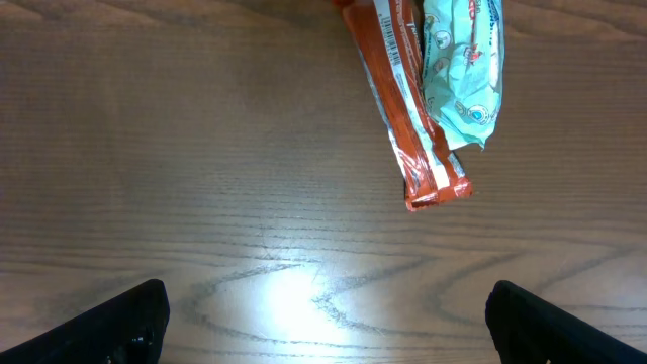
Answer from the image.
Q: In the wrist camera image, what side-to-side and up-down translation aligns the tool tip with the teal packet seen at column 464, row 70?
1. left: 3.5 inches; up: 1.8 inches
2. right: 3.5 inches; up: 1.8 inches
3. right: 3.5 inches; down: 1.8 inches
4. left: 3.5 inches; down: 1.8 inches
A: 2
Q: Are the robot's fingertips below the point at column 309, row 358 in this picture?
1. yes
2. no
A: 2
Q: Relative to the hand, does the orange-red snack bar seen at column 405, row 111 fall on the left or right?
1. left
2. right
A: 2
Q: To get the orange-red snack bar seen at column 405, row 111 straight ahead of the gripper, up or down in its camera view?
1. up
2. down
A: 1
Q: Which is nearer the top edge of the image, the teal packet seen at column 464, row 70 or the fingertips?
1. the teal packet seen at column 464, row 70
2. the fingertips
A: 1
